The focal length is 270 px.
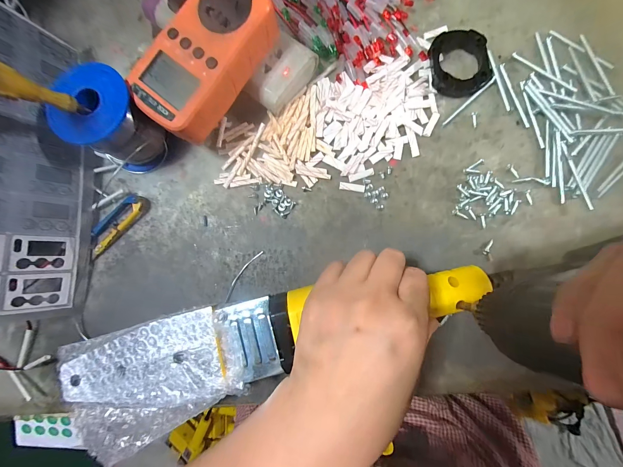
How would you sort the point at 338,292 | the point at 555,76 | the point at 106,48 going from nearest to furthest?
the point at 338,292 < the point at 555,76 < the point at 106,48

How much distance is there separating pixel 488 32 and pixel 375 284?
0.885 ft

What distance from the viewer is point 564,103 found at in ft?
0.751

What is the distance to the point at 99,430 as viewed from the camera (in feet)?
0.652

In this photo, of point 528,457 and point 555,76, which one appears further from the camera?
point 528,457

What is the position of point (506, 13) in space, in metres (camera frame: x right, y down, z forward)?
(0.184, -0.208, 0.250)

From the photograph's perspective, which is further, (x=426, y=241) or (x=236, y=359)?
(x=426, y=241)

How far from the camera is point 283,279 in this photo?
0.789ft

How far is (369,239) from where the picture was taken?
0.238 metres

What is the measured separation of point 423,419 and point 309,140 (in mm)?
334

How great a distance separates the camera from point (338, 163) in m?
0.245

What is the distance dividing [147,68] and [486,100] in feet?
0.955

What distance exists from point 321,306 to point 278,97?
0.186 m

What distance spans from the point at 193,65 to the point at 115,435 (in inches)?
11.27

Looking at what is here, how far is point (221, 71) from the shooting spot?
0.662ft

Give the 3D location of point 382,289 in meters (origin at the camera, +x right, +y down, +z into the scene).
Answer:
(0.041, 0.033, 0.154)

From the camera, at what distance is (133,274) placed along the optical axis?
0.841ft

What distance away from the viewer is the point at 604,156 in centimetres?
22.5

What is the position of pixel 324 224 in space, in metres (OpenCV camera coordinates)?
(0.012, -0.009, 0.244)

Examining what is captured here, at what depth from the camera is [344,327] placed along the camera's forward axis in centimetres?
14.6

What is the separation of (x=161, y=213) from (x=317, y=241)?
155 millimetres

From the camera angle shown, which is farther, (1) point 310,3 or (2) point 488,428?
(2) point 488,428

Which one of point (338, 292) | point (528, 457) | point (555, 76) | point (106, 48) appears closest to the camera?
point (338, 292)
